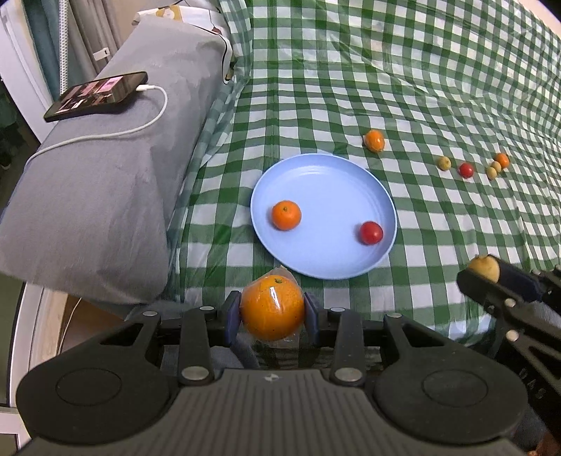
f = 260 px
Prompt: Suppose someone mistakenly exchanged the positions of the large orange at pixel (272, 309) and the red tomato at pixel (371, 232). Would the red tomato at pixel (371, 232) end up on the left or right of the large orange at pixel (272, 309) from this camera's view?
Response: Left.

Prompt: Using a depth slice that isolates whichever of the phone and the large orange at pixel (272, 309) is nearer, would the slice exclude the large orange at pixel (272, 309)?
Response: No.

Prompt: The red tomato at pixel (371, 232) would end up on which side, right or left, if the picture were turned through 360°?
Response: Right.

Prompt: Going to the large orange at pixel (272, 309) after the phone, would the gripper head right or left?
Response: Right.

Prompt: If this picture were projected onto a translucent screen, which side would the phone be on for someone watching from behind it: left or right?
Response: Right.

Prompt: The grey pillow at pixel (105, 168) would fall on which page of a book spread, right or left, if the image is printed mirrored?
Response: Right.

